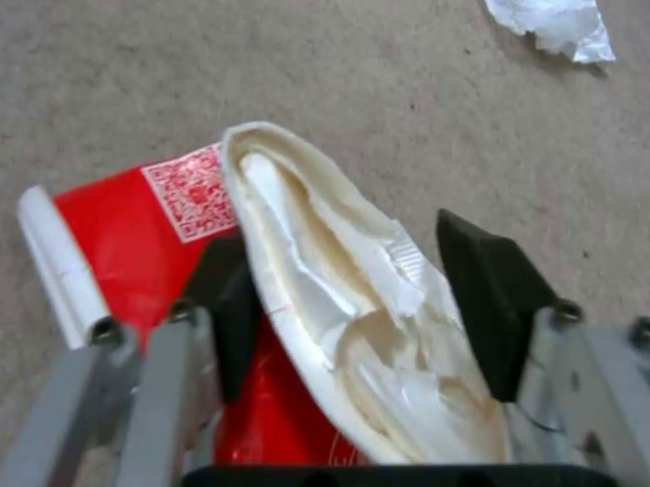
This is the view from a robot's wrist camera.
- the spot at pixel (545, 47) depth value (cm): 27.8
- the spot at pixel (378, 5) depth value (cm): 21.9
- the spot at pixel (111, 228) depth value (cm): 10.9
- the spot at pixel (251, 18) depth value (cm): 17.8
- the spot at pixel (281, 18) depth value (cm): 18.6
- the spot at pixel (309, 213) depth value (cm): 11.8
